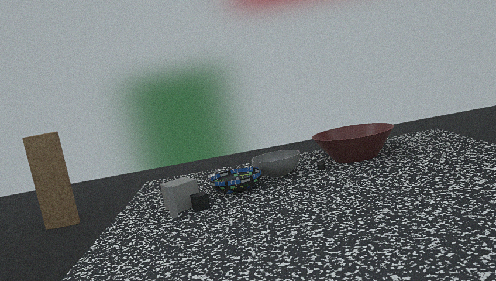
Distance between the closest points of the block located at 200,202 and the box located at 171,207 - 4 centimetres
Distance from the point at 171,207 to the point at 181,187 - 5 centimetres
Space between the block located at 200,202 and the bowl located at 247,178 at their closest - 4 centimetres
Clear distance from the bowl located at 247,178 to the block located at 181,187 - 4 centimetres
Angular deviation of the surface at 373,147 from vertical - 36 deg
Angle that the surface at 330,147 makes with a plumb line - 36 deg
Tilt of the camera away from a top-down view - 82 deg
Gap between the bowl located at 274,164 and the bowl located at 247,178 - 1 centimetre
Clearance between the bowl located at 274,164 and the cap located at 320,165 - 4 centimetres
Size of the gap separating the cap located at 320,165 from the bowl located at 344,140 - 4 centimetres
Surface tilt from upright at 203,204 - 0 deg
